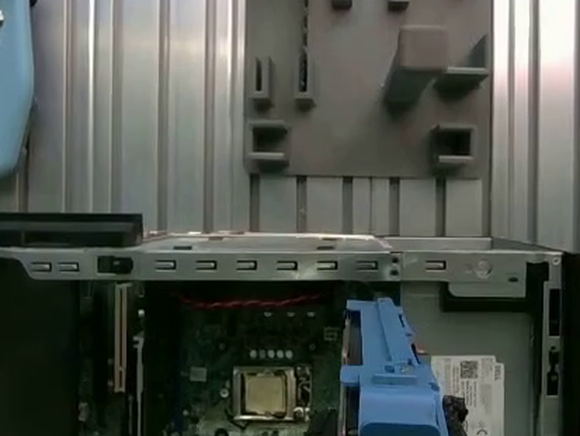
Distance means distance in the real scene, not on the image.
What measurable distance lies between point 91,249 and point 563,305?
26.4cm

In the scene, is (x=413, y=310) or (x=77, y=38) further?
(x=77, y=38)

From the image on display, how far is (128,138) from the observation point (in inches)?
19.27

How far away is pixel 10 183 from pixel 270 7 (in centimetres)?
26.6

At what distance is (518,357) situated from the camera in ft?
1.012

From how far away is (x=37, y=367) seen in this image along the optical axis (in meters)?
0.408

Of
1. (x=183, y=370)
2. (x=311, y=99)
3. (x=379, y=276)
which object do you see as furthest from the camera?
(x=183, y=370)

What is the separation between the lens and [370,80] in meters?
0.459

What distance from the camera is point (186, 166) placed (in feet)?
1.590

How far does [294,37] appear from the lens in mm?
464

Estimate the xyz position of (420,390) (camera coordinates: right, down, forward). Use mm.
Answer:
(32, 43, 135)

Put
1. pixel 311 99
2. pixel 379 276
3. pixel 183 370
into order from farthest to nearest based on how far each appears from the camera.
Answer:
pixel 183 370 → pixel 311 99 → pixel 379 276

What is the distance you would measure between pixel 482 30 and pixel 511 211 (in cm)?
15.6

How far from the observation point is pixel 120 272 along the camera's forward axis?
1.033 ft

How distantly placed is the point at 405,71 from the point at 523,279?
0.140 meters

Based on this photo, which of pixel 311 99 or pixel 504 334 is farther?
pixel 311 99

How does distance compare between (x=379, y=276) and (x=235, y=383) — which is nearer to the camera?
(x=379, y=276)

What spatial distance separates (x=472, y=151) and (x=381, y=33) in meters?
0.127

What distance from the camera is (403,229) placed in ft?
1.529

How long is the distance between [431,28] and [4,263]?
28.8 cm

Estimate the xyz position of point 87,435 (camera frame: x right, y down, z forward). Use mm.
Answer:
(-166, 180, 480)

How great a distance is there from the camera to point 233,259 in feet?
1.011

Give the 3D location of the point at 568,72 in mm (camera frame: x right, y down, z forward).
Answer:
(238, -125, 451)
